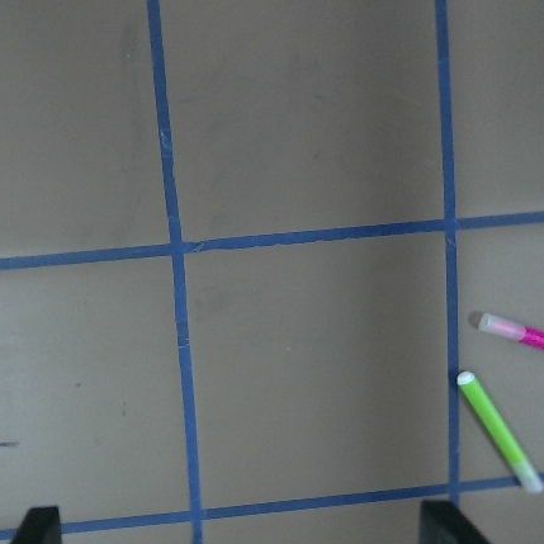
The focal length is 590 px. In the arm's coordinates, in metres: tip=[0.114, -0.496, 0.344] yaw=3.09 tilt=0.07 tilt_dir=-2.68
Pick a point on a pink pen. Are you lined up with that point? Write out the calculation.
Pink pen: at (492, 323)
Going straight down, the gripper lands at: (184, 340)
Gap right in the picture ≈ 0.272 m
Gap up in the picture ≈ 0.007 m
Picture right, in the arm's axes = (cos(yaw), sin(yaw)) = (cos(3.09), sin(3.09)) = (-0.999, 0.052)
Picture up, in the arm's axes = (-sin(yaw), cos(yaw)) = (-0.052, -0.999)
Move = gap right × picture right + gap up × picture up = 0.272 × (-0.999, 0.052) + 0.007 × (-0.052, -0.999) = (-0.272, 0.007) m
Target = tip + move = (0.114, -0.496) + (-0.272, 0.007) = (-0.158, -0.489) m
Length of the move = √((-0.272)² + 0.007²) = 0.272 m
Lined up (within 0.02 m)? 0.272 ≥ 0.02, so no
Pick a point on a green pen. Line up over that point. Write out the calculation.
Green pen: at (471, 386)
Going straight down, the gripper lands at: (184, 340)
Gap right in the picture ≈ 0.251 m
Gap up in the picture ≈ -0.047 m
Picture right, in the arm's axes = (cos(yaw), sin(yaw)) = (cos(3.09), sin(3.09)) = (-0.999, 0.052)
Picture up, in the arm's axes = (-sin(yaw), cos(yaw)) = (-0.052, -0.999)
Move = gap right × picture right + gap up × picture up = 0.251 × (-0.999, 0.052) + (-0.047) × (-0.052, -0.999) = (-0.248, 0.060) m
Target = tip + move = (0.114, -0.496) + (-0.248, 0.060) = (-0.134, -0.436) m
Length of the move = √((-0.248)² + 0.060²) = 0.255 m
Lined up before the move (within 0.02 m)? 0.255 ≥ 0.02, so no
